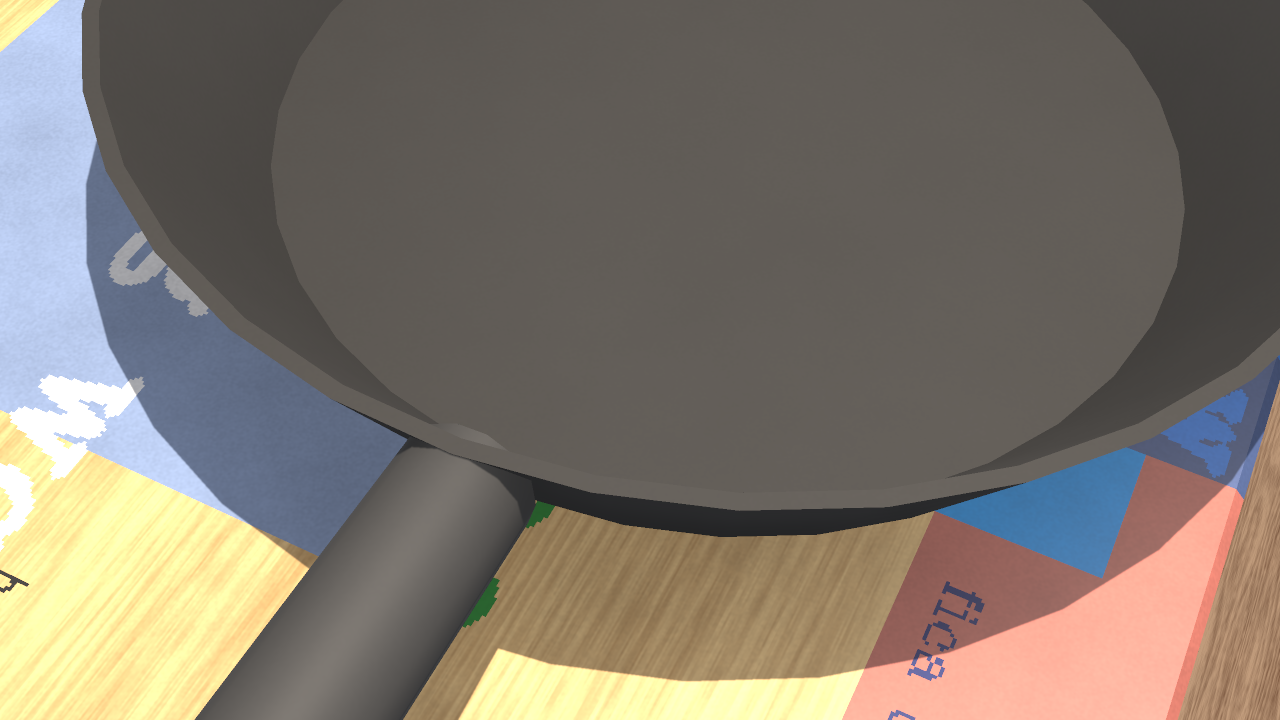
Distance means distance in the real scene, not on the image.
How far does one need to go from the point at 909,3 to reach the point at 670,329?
11.0 cm

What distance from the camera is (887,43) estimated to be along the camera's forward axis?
0.348 meters

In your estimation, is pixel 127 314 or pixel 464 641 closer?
pixel 464 641

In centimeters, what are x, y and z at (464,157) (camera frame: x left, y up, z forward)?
(3.6, 4.1, 32.3)

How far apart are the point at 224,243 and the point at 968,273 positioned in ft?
0.455

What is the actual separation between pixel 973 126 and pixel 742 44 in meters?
0.053

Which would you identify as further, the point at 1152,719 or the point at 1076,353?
the point at 1076,353

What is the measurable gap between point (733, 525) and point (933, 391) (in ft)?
0.194

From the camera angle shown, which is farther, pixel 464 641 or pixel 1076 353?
pixel 1076 353

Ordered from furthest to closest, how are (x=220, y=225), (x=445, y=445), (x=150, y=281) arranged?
1. (x=150, y=281)
2. (x=220, y=225)
3. (x=445, y=445)

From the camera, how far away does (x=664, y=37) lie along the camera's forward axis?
347 mm

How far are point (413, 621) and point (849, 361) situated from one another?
0.370 ft

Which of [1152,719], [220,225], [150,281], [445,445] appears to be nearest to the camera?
[445,445]

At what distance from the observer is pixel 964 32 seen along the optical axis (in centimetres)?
35.1

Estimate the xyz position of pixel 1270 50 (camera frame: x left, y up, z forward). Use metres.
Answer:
(-0.124, 0.061, 0.315)

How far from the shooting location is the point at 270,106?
1.075 ft

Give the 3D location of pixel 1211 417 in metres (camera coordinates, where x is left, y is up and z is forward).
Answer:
(-0.104, -0.010, 0.291)

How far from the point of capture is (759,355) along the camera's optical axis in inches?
11.52

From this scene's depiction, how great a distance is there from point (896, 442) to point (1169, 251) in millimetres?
75

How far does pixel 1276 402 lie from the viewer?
4.286 feet

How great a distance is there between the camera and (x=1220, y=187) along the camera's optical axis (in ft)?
1.021

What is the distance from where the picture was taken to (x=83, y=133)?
33.0cm

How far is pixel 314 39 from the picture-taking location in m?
0.344
